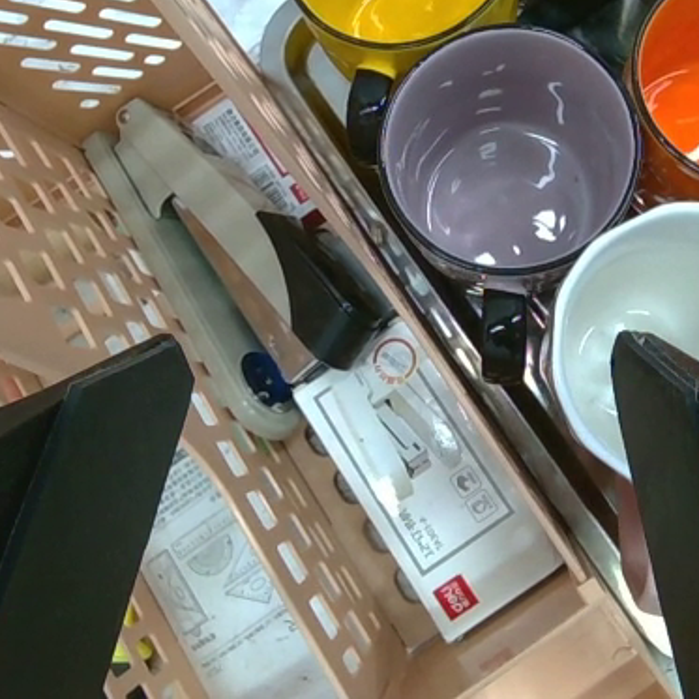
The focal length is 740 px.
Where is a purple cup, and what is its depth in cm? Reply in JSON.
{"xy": [508, 154], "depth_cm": 32.6}
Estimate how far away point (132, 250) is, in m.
0.294
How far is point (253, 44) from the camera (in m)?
0.360
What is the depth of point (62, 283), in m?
0.217
